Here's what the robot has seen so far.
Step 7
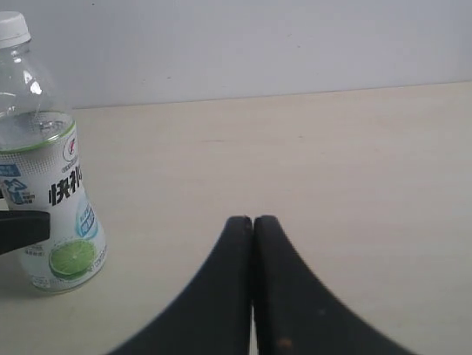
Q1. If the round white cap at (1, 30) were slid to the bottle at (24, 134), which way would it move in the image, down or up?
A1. Down.

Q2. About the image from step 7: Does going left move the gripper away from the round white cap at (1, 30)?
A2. No.

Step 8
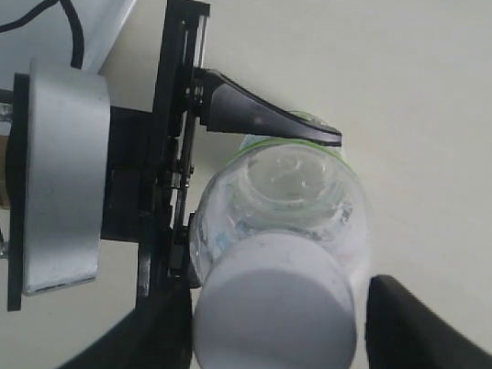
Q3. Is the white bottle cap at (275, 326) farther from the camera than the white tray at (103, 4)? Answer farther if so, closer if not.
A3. Closer.

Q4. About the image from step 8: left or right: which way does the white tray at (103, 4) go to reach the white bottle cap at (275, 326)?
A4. Right.

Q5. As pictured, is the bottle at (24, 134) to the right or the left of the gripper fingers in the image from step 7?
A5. Left.

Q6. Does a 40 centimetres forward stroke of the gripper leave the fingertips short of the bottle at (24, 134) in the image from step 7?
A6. No.

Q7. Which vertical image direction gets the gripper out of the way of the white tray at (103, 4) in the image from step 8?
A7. Down.

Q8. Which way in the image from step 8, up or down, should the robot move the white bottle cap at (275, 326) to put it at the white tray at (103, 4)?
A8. Up.

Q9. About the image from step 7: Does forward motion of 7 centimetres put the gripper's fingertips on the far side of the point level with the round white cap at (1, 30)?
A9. No.

